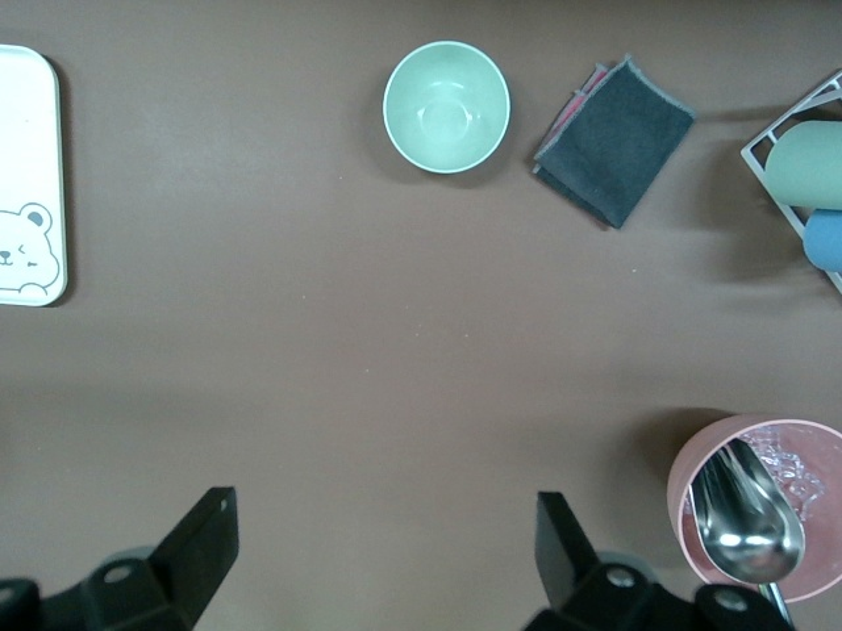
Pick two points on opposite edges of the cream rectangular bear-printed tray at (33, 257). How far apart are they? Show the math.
Physical span: about 26.6 cm
Edges: (33, 51), (33, 305)
Apparent span = 305 - 51 = 254 px
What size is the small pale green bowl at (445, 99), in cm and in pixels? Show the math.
Physical span: about 12.1 cm
Edges: (400, 153), (491, 62)
Apparent span = sqrt((491 - 400)^2 + (153 - 62)^2) = 129 px
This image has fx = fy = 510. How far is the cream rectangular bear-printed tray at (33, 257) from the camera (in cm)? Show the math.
Distance from the camera = focal length * physical span / apparent span = 510 * 26.6 / 254 = 53.4 cm
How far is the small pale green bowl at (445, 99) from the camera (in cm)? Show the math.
Distance from the camera = focal length * physical span / apparent span = 510 * 12.1 / 129 = 47.8 cm
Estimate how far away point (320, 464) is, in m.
0.597
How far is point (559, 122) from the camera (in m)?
0.526
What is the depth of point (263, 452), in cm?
59.5
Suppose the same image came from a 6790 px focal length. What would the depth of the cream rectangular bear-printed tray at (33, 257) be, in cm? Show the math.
Distance from the camera = focal length * physical span / apparent span = 6790 * 26.6 / 254 = 711.1 cm
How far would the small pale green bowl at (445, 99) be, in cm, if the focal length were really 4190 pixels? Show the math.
Distance from the camera = focal length * physical span / apparent span = 4190 * 12.1 / 129 = 393.0 cm
